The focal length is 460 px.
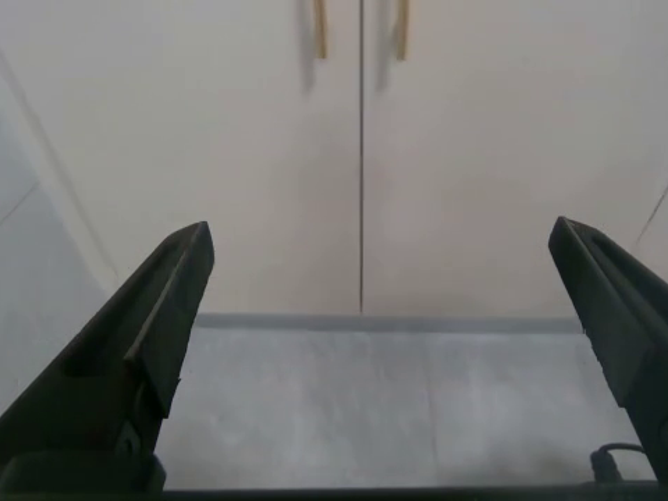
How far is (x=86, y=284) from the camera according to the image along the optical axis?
2.403 ft

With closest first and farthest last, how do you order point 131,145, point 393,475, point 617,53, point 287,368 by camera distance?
point 617,53
point 131,145
point 393,475
point 287,368

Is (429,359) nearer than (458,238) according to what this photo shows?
No

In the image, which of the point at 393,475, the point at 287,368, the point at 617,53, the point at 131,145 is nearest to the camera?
the point at 617,53

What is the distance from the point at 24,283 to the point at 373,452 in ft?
1.904

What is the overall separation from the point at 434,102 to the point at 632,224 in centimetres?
36.6

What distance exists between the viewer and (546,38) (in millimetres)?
471

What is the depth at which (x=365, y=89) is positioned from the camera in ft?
1.706

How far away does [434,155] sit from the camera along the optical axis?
578 millimetres

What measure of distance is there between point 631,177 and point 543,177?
0.386 feet

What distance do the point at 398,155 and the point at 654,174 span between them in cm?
34.4

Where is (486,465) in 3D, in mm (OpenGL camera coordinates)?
(254, -359, -738)

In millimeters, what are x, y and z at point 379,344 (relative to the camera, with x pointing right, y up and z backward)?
(91, -190, -912)

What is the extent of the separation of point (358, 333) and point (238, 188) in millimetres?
437

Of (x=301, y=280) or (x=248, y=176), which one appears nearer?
(x=248, y=176)

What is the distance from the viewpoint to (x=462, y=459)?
745 millimetres

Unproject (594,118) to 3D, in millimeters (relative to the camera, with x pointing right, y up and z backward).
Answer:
(313, 158, -532)

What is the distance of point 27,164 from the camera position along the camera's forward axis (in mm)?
594

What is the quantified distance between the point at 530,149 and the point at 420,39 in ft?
0.669

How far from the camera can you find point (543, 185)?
0.604 metres

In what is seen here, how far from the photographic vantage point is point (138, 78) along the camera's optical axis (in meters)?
0.517

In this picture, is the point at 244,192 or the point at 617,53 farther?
the point at 244,192

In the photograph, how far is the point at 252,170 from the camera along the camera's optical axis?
1.973ft
